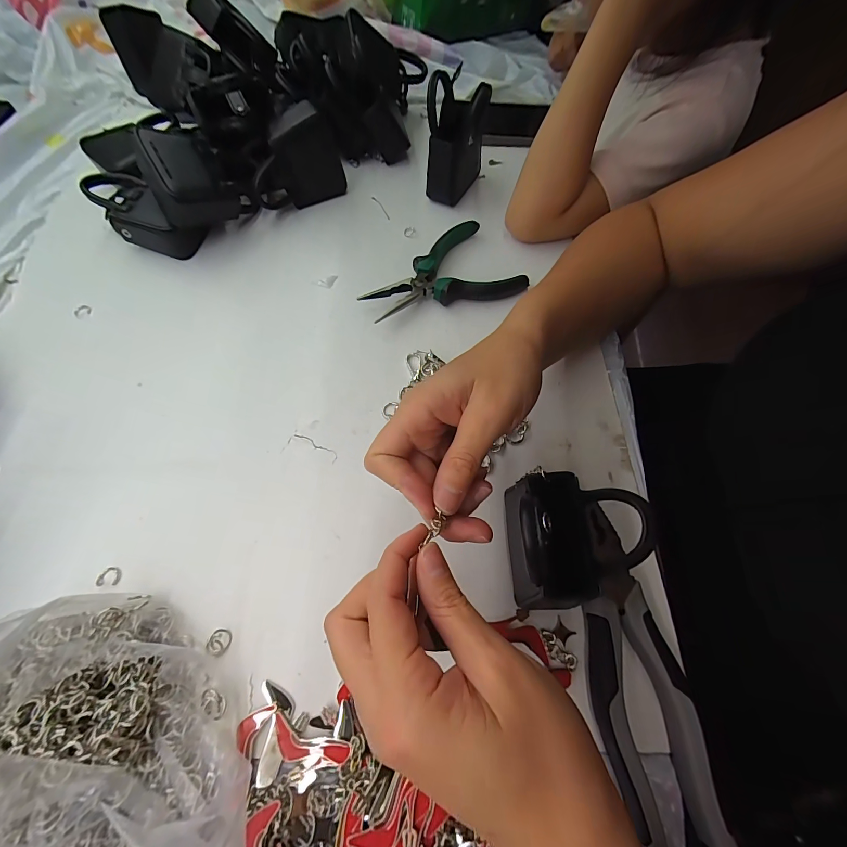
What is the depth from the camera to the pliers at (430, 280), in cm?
34.1
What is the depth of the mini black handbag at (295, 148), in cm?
36.9
